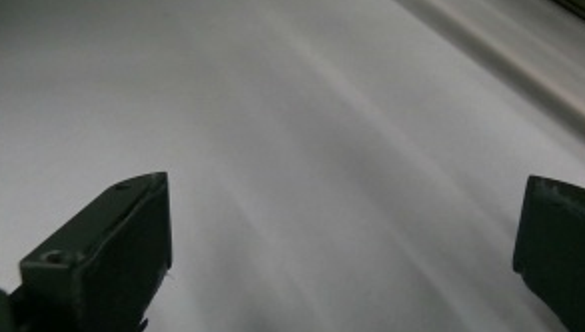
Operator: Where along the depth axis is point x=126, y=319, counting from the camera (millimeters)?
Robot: approximately 74 mm
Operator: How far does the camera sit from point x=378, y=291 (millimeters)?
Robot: approximately 123 mm
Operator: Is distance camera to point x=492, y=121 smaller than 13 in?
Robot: yes
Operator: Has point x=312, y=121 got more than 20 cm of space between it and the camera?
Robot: no
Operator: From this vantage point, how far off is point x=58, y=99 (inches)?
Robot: approximately 7 in
